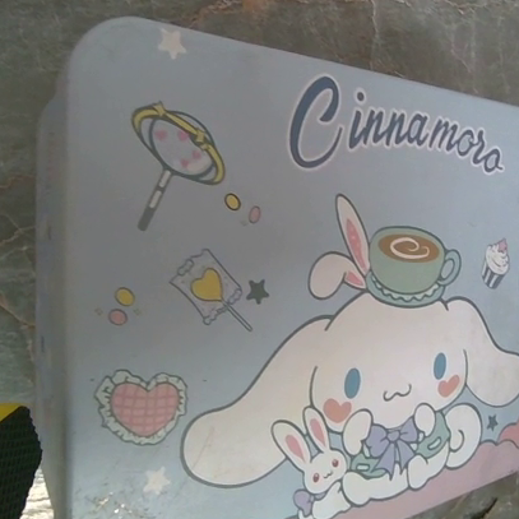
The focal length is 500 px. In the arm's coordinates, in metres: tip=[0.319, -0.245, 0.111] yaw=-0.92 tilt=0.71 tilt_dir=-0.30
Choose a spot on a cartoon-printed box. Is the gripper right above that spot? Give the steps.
Cartoon-printed box: at (310, 254)
Going straight down, the gripper lands at: (223, 391)
Gap right in the picture ~ 0.025 m
Gap up in the picture ~ 0.029 m
Picture right, in the arm's axes = (cos(yaw), sin(yaw)) = (cos(-0.92), sin(-0.92)) = (0.606, -0.796)
Picture up, in the arm's axes = (-sin(yaw), cos(yaw)) = (0.796, 0.606)
Move = gap right * picture right + gap up * picture up = 0.025 * (0.606, -0.796) + 0.029 * (0.796, 0.606) = (0.038, -0.002) m
Target = tip + move = (0.319, -0.245) + (0.038, -0.002) = (0.357, -0.247) m
Length of the move = sqrt(0.038**2 + (-0.002)**2) = 0.038 m
Lined up (within 0.02 m)? 0.038 >= 0.02, so no
